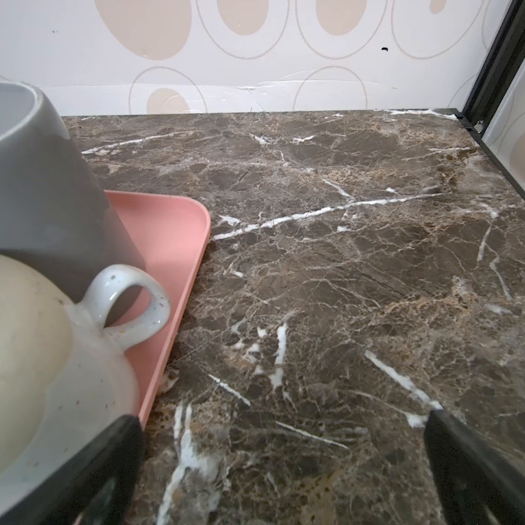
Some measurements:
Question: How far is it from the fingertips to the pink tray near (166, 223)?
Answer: 0.20m

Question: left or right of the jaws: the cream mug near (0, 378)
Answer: left

